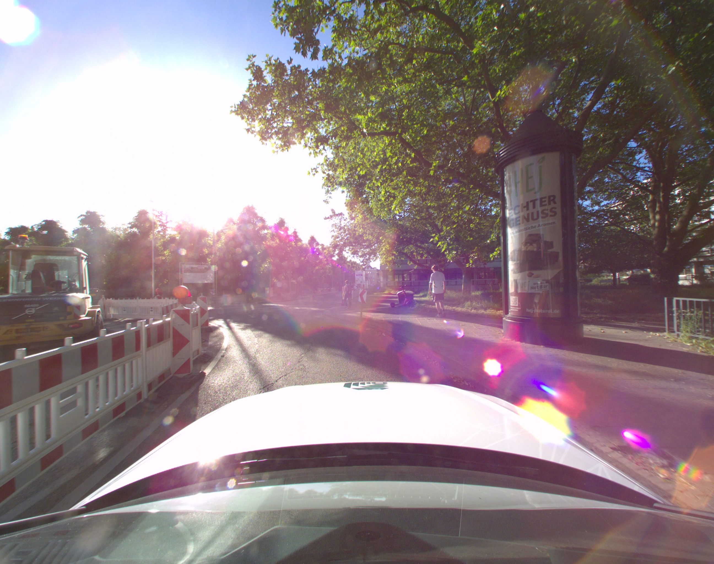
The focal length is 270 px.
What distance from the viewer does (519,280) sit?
5.93 metres

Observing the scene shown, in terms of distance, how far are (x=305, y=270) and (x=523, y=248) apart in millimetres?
35384

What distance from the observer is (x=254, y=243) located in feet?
86.5

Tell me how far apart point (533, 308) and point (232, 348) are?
6964 millimetres

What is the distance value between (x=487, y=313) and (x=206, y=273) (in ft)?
74.2

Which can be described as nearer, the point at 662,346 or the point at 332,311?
the point at 662,346

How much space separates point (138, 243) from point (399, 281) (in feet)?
116

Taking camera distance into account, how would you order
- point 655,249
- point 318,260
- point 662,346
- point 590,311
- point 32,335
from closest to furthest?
point 662,346 → point 32,335 → point 590,311 → point 655,249 → point 318,260

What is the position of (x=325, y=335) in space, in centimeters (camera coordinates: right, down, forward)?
(-106, 157, 773)

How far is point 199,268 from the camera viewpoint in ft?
75.7

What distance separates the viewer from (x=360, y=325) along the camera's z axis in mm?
9145

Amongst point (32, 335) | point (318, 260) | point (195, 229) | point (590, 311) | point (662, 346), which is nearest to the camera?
point (662, 346)

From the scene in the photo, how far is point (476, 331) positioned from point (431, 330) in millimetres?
1151

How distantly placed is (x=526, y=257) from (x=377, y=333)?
4.16 meters

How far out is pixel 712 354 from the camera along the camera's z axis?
4463 millimetres

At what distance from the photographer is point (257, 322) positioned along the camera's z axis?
36.1 ft

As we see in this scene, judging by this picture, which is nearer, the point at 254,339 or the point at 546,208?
the point at 546,208

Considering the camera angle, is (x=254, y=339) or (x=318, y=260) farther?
(x=318, y=260)

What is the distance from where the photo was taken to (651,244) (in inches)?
509

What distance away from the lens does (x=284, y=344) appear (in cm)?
685

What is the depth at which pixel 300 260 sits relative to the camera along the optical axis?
40.3m

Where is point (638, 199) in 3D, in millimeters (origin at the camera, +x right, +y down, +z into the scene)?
(21145, -6071, 20396)

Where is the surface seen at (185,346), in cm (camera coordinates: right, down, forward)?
(-281, 104, 426)
